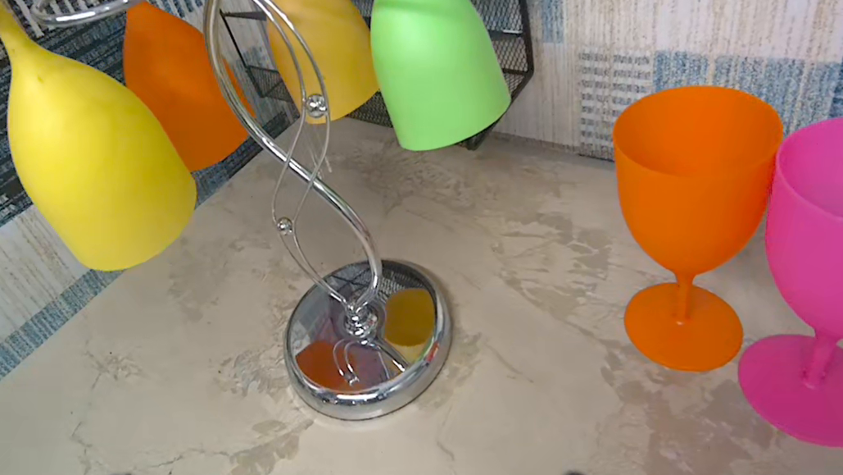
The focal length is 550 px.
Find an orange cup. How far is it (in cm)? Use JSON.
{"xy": [699, 139], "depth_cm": 35.2}
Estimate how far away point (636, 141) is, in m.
0.351
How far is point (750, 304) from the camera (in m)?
0.412
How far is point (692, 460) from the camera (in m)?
0.348
